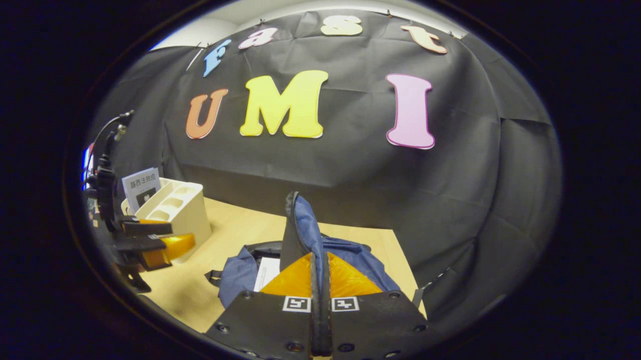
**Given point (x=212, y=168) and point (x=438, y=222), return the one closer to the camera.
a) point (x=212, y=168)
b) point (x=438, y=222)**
b)

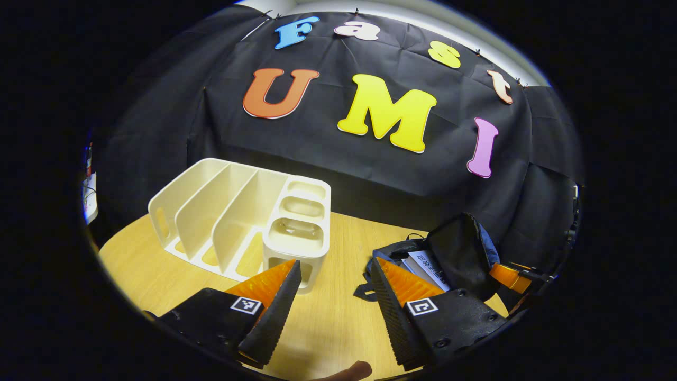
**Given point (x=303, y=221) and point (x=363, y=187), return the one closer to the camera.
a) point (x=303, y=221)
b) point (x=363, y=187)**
a)

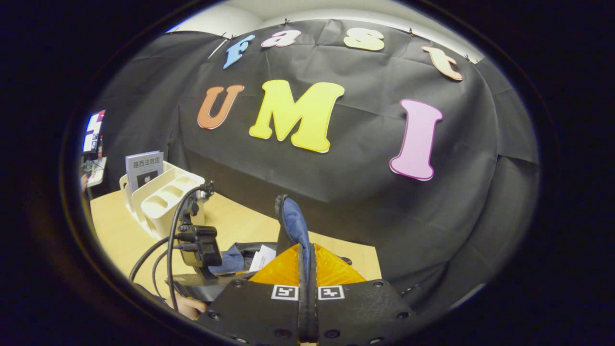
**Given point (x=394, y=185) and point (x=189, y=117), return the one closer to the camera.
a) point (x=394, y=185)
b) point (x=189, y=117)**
a)

